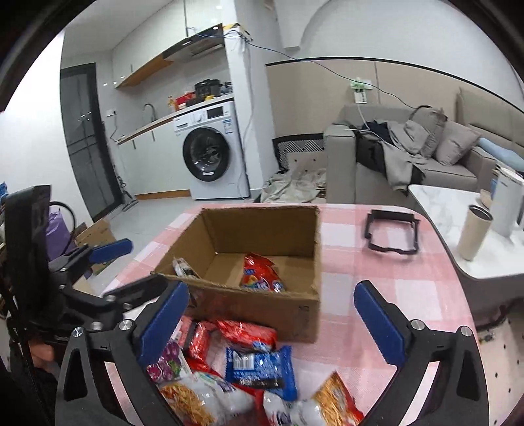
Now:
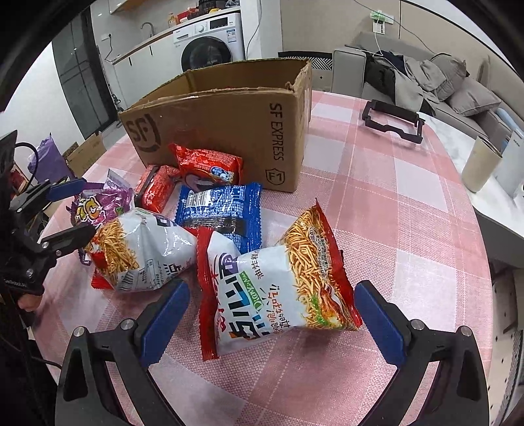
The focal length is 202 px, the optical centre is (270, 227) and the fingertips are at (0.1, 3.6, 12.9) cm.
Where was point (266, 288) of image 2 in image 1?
out of view
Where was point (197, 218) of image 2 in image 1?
[247, 378]
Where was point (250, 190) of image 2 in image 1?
[284, 354]
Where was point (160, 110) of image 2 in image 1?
[199, 291]
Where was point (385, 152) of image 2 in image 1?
[387, 276]
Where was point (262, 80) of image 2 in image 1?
[278, 232]
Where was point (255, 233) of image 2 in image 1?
[291, 384]
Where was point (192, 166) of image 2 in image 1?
[235, 340]
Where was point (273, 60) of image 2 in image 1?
[286, 209]
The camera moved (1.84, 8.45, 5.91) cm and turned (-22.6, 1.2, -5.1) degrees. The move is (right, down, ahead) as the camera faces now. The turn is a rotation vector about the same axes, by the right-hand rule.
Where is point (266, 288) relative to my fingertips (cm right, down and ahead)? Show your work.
Match in image 1: out of view, so can't triangulate
Depth ≈ 9.1 cm
Right of the camera = (x − centre x) × depth ÷ focal length = (266 − 270) × 9.1 ÷ 202 = -0.2 cm
Down from the camera = (y − centre y) × depth ÷ focal length = (288 − 227) × 9.1 ÷ 202 = 2.7 cm
From the fingertips = (right, down, depth) − fingertips = (-0.2, 2.7, 9.1) − (0.1, 3.6, 12.9) = (-0.3, -0.9, -3.8) cm
Is that point where the fingertips would close? maybe
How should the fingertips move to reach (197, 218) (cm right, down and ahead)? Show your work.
Match in image 1: (247, 378)
Lens distortion: too large to triangulate
Depth ≈ 14.9 cm
Right of the camera ≈ -5.7 cm
Down from the camera ≈ -0.7 cm
From the fingertips = (right, down, depth) − fingertips = (-5.7, -0.7, 14.9) − (0.1, 3.6, 12.9) = (-5.8, -4.3, 2.0) cm
Is that point where the fingertips would close? no
